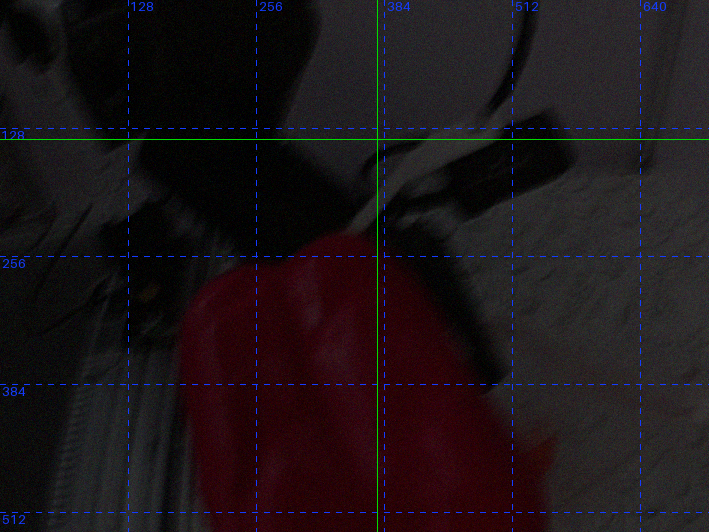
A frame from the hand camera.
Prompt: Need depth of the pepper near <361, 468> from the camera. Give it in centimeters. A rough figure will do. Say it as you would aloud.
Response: eight centimetres

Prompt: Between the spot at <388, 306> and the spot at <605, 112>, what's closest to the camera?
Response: the spot at <388, 306>

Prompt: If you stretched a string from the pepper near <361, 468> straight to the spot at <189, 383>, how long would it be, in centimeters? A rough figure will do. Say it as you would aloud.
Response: three centimetres

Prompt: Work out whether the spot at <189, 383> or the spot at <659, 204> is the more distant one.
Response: the spot at <659, 204>

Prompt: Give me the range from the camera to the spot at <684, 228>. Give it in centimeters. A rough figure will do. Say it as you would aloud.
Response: sixty-seven centimetres

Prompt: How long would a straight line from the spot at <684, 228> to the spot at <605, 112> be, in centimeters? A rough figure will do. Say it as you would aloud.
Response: twenty-three centimetres

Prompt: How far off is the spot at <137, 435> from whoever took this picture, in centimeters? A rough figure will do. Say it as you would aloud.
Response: fifty-one centimetres

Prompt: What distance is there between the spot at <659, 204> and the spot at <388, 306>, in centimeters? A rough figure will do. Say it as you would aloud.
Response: seventy-seven centimetres

